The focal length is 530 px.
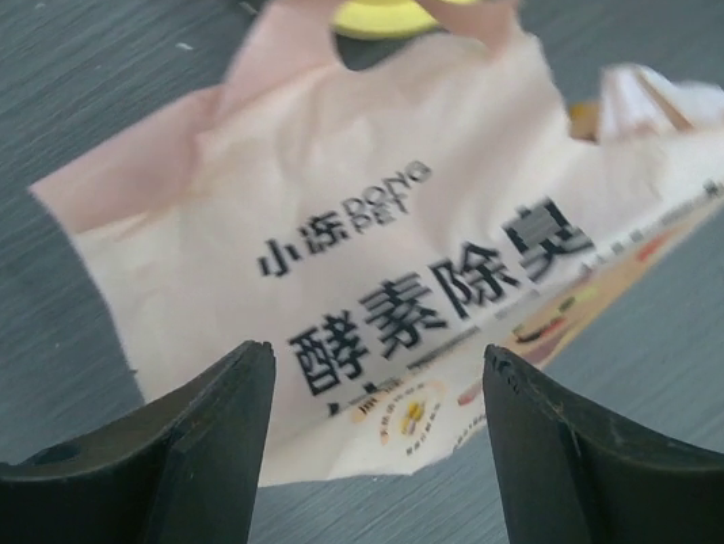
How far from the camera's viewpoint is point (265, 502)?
345mm

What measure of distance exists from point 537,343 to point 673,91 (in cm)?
13.3

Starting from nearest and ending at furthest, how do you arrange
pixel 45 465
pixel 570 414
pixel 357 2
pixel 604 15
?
pixel 45 465, pixel 570 414, pixel 357 2, pixel 604 15

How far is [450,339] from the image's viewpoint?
6.49 inches

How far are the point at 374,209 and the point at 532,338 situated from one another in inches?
4.60

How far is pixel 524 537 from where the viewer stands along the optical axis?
0.340 feet

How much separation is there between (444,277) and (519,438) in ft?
0.243

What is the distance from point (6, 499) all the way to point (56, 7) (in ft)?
1.184

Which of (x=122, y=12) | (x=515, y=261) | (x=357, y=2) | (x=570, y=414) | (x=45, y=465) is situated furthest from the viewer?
(x=122, y=12)

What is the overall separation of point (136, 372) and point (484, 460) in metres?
0.260

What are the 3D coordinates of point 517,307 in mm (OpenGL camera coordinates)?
(50, -11, -167)

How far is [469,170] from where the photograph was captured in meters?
0.176

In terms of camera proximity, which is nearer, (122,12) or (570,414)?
(570,414)

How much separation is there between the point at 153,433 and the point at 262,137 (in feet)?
0.414

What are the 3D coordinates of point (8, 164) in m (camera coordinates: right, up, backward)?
(-0.209, 0.063, -0.325)

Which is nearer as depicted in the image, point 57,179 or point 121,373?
point 57,179

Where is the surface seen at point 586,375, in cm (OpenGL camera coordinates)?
(15.7, -7.2, -36.2)

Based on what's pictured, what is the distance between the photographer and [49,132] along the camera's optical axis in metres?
0.326

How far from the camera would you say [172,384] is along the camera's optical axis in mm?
175

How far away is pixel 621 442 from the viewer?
75 mm

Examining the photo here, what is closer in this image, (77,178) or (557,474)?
(557,474)

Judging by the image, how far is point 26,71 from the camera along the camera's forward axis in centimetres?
32.4

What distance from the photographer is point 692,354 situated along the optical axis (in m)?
0.369
